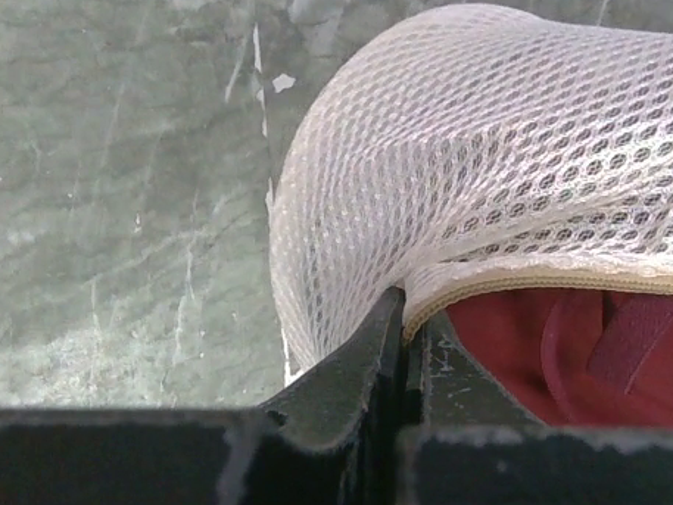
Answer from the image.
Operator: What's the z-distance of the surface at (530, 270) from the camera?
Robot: ~12.3 centimetres
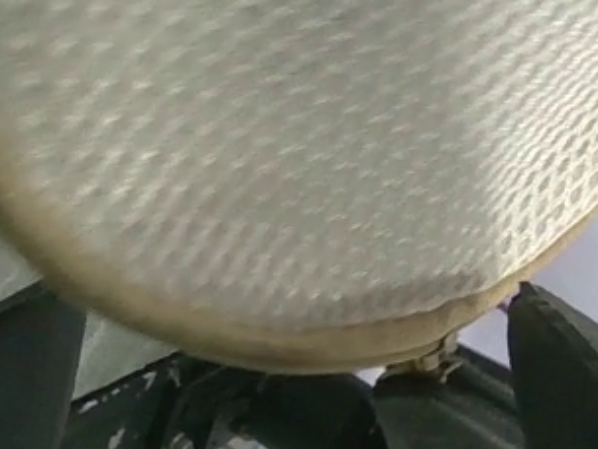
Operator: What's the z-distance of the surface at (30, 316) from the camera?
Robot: ~12.5 centimetres
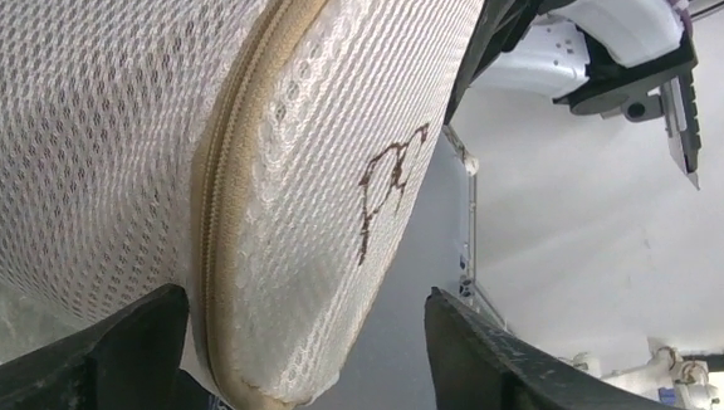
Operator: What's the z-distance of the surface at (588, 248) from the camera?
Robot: ~169.3 centimetres
